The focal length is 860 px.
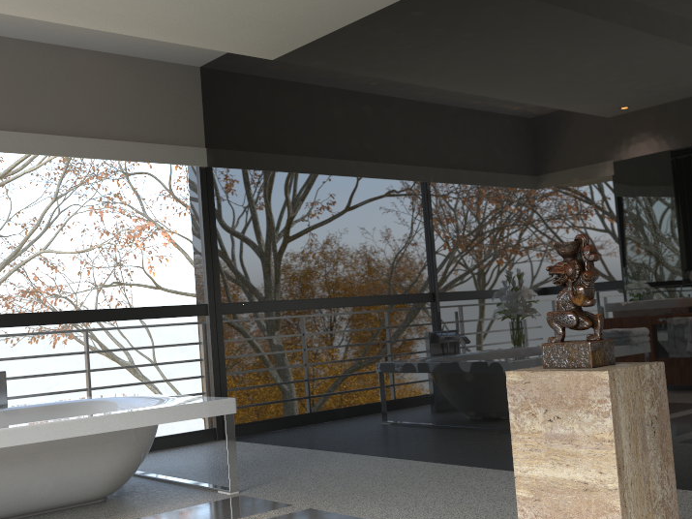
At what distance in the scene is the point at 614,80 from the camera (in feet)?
13.9

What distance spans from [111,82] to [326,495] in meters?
3.63

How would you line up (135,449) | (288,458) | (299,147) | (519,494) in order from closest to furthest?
(519,494) < (135,449) < (288,458) < (299,147)

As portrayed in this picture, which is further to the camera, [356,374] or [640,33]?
[356,374]

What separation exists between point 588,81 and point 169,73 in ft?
11.7

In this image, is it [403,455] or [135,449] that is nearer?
[135,449]

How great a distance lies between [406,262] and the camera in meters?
5.25

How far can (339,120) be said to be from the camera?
568 centimetres

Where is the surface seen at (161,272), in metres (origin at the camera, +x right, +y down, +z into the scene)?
(-1.86, 0.13, 8.55)

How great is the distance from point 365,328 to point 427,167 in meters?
1.12

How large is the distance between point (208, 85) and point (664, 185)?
3913mm

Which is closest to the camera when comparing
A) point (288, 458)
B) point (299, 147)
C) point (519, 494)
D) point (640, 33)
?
point (519, 494)

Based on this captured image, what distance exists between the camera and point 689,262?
3.97 m

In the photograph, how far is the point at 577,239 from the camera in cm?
251

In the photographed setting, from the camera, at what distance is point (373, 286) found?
5460 millimetres

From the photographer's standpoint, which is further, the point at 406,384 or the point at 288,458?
the point at 288,458

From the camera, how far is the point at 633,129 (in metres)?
4.16

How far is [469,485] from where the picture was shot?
4366mm

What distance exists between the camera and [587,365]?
2.42 m

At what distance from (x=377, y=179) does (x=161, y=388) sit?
3.92 meters

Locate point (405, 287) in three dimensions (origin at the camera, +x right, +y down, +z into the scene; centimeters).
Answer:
(36, 17, 526)

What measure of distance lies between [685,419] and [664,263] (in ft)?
2.33

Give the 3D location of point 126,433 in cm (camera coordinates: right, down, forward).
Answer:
(-113, 90, 434)
